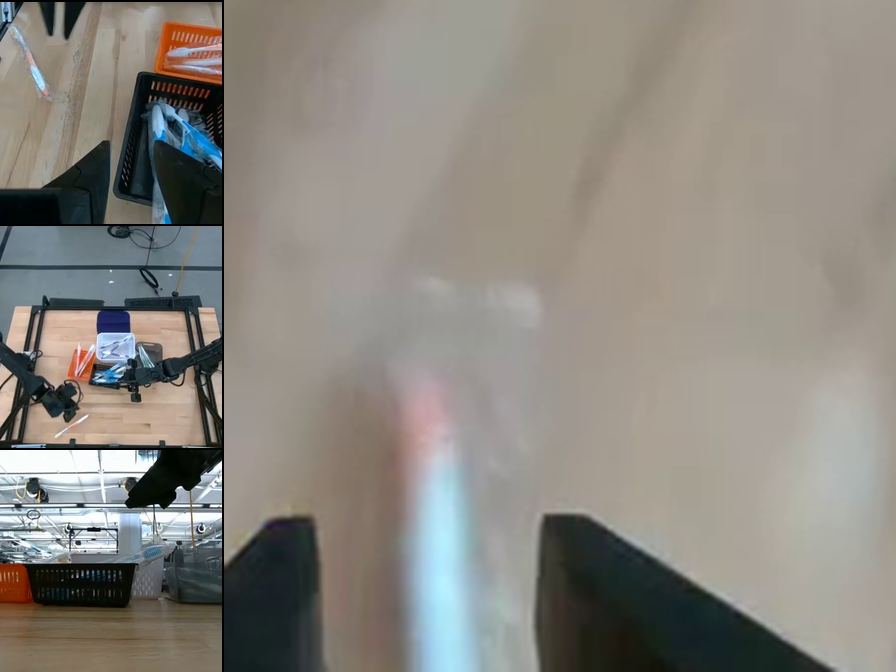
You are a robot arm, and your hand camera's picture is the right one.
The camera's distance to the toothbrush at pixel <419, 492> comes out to 19 cm.
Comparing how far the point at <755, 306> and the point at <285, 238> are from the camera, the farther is the point at <755, 306>.
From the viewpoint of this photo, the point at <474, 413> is 21 cm away.
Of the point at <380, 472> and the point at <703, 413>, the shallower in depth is the point at <380, 472>.
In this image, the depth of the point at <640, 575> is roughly 10 cm.
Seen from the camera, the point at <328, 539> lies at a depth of 19 cm.
